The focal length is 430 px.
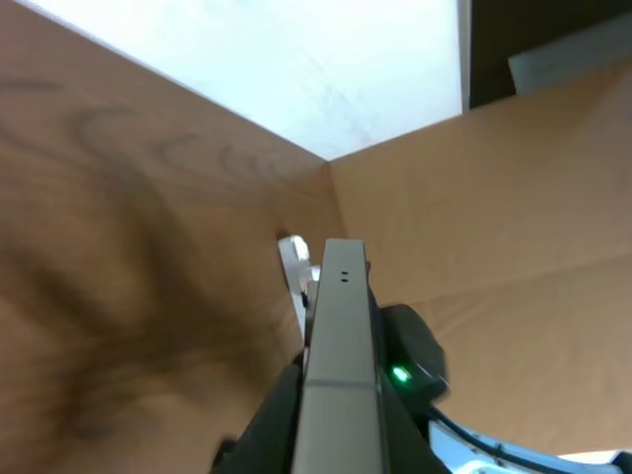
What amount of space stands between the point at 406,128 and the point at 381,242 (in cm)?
28.6

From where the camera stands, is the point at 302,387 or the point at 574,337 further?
the point at 574,337

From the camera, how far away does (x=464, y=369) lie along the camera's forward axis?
3.243 feet

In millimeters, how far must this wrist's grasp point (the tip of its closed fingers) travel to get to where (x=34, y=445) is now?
273

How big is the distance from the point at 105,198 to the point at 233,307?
0.677 ft

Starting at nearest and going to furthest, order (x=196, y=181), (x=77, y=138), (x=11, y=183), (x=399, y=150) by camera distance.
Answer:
(x=11, y=183), (x=77, y=138), (x=196, y=181), (x=399, y=150)

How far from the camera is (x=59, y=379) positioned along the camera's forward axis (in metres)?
0.302

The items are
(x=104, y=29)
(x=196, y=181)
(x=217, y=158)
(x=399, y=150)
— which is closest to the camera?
(x=104, y=29)

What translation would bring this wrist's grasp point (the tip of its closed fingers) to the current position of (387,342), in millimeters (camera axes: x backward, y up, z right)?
(-188, -37, 45)

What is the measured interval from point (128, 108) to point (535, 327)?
906 millimetres

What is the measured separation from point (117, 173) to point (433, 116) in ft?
2.478

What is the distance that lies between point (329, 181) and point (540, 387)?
2.263ft

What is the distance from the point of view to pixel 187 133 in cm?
54.2

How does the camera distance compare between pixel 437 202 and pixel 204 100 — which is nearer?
pixel 204 100

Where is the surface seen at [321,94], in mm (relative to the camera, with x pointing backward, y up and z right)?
(-700, 234, 11)

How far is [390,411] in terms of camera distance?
0.070 m

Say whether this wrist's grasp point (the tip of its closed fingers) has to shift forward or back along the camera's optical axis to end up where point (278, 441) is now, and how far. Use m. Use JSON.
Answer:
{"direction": "back", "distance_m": 0.033}

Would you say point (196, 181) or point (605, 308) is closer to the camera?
point (196, 181)

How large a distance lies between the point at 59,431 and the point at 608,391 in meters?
1.005

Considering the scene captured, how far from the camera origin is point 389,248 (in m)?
1.066

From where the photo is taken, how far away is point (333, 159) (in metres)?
1.130

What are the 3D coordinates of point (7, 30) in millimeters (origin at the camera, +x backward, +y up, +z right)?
(-340, 160, -239)

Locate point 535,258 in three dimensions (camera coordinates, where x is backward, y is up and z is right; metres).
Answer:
(-0.936, -0.049, 0.494)

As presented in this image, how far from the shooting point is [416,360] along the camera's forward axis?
0.929ft

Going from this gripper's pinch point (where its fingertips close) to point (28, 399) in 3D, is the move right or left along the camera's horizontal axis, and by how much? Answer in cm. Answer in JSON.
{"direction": "left", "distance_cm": 18.7}

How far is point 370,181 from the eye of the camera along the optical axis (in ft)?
3.573

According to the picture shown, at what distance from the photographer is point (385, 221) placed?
1.072m
